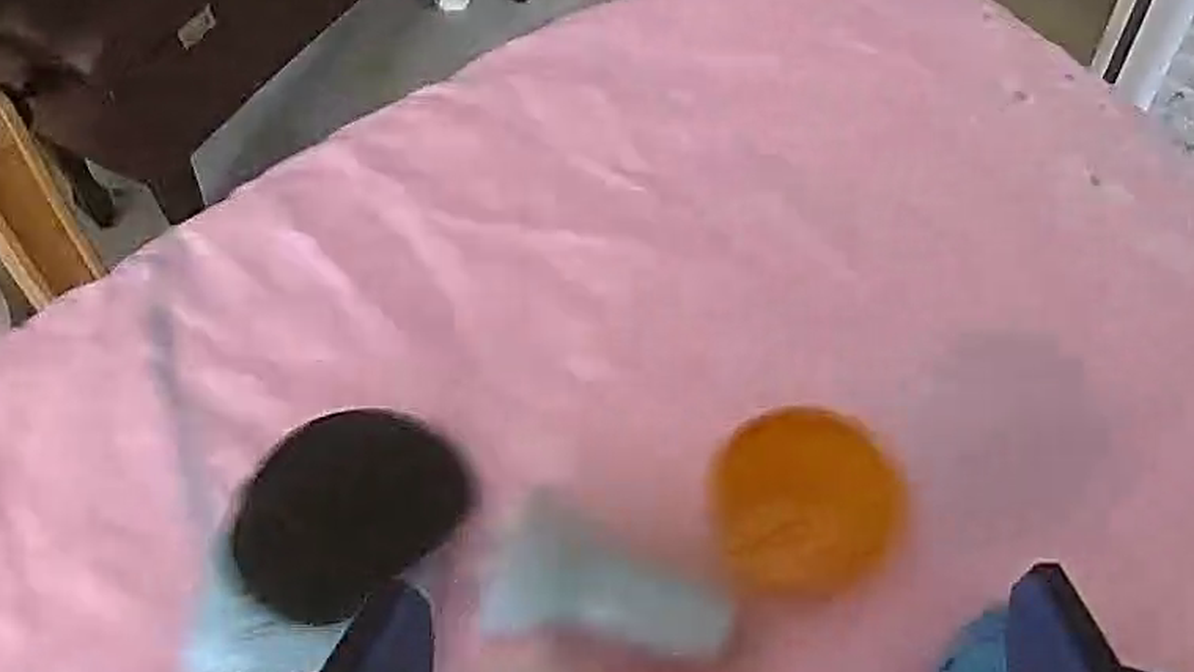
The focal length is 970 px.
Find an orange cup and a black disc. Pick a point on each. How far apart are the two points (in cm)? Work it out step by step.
Orange cup: at (806, 502), depth ≈ 20.1 cm
Black disc: at (350, 518), depth ≈ 19.8 cm
Difference across the image ≈ 9.9 cm
Depth difference = 20.1 - 19.8 = 0.3 cm
Total distance = √(difference across the image² + depth difference²) = √(9.9² + 0.3²) = 9.9 cm
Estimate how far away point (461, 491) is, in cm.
21.0
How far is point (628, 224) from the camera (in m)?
0.260
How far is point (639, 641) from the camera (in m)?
0.187
